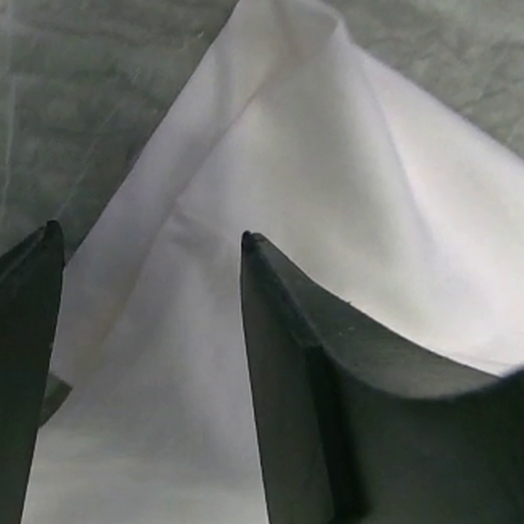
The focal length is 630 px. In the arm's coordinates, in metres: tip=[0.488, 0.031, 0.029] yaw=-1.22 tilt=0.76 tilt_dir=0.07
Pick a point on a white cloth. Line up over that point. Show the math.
White cloth: pixel (296, 141)
Spot straight below the gripper: (139, 230)
Gap right in the image ≈ 0.042 m
Gap up in the image ≈ 0.023 m
Image right, in the arm's axes = (cos(yaw), sin(yaw)) = (cos(-1.22), sin(-1.22)) = (0.344, -0.939)
Image up, in the arm's axes = (-sin(yaw), cos(yaw)) = (0.939, 0.344)
Move = gap right × image right + gap up × image up = 0.042 × (0.344, -0.939) + 0.023 × (0.939, 0.344) = (0.036, -0.032) m
New position = tip + move = (0.488, 0.031) + (0.036, -0.032) = (0.524, -0.001) m
Length of the move = √(0.036² + (-0.032)²) = 0.048 m
Already lined up (within 0.02 m)? 0.048 ≥ 0.02, so no
